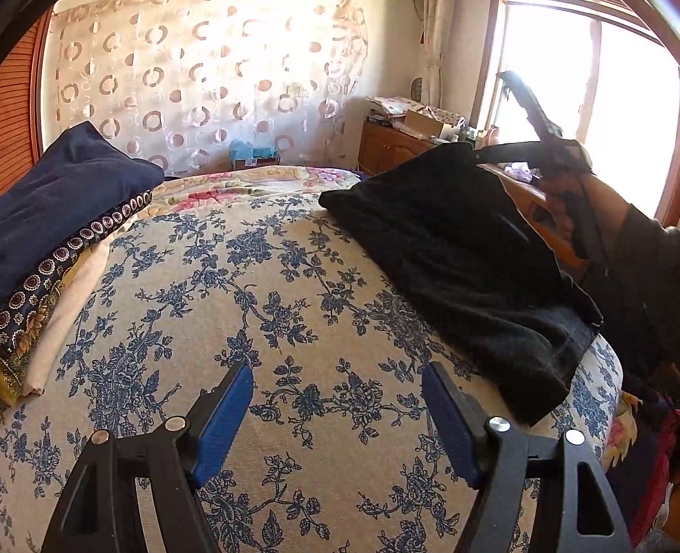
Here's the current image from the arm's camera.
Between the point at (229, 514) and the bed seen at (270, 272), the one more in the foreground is the point at (229, 514).
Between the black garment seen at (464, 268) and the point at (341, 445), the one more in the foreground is the point at (341, 445).
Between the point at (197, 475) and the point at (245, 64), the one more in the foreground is the point at (197, 475).
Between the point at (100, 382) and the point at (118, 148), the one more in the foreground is the point at (100, 382).
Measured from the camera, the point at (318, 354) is 18.6 centimeters away.
